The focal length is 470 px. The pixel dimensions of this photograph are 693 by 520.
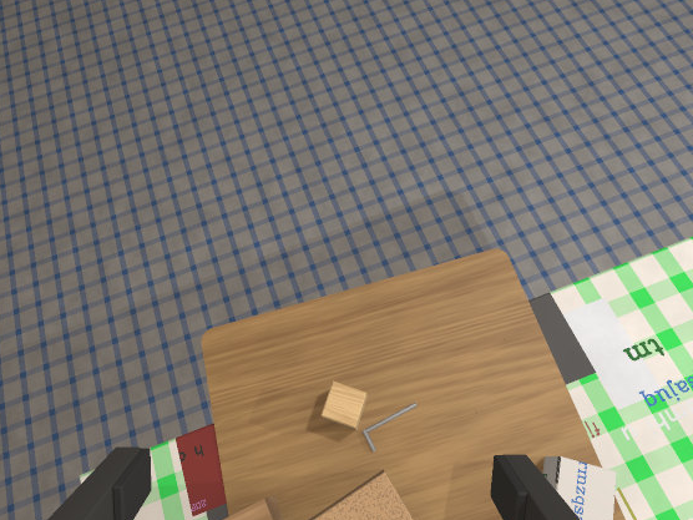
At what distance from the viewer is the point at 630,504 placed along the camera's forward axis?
396 mm

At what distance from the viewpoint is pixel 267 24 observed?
1570 mm

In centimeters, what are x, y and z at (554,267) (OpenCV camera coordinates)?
(51.7, 1.9, 117.7)

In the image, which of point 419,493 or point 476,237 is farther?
point 476,237

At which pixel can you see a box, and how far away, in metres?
[583,495], 0.365 metres

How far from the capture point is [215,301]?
3.943 feet

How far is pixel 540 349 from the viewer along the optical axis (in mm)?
450

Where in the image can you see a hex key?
(383, 422)

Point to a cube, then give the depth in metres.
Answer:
(344, 405), 0.411 metres

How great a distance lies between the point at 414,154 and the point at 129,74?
955mm

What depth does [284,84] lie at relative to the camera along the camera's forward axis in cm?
146.6

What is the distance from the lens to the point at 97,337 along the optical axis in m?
1.184

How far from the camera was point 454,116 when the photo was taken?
1376mm

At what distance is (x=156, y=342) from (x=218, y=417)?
80.7 centimetres

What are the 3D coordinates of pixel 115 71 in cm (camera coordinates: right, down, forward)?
(-74.5, -60.5, 153.5)

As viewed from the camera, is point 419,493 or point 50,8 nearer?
point 419,493

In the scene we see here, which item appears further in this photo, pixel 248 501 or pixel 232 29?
pixel 232 29

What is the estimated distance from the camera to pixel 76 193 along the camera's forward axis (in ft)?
4.460

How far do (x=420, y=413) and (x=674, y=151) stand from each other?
1.253 meters

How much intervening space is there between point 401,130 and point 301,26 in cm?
52.6
